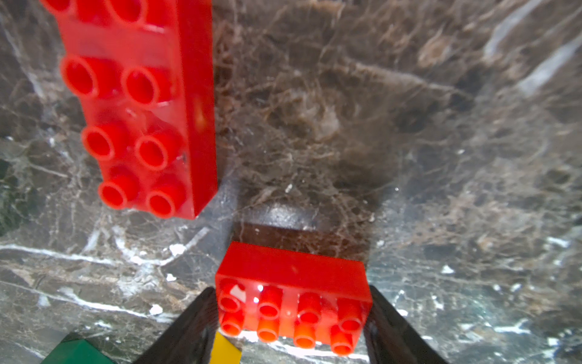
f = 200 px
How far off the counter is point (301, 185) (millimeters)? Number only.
0

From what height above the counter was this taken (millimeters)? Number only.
73

